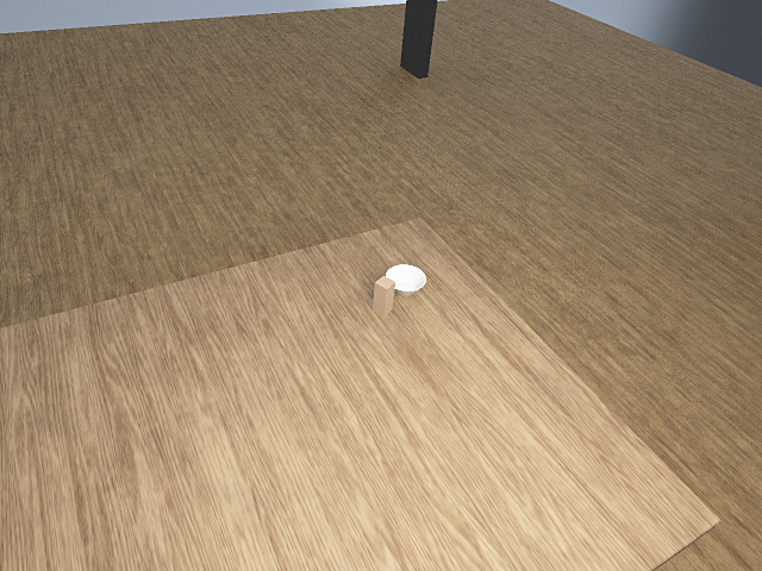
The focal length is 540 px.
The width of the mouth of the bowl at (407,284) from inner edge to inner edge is 3 in.
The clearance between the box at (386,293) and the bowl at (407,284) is 1 in.
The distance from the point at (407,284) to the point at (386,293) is 5 in.
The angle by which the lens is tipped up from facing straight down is 48°.
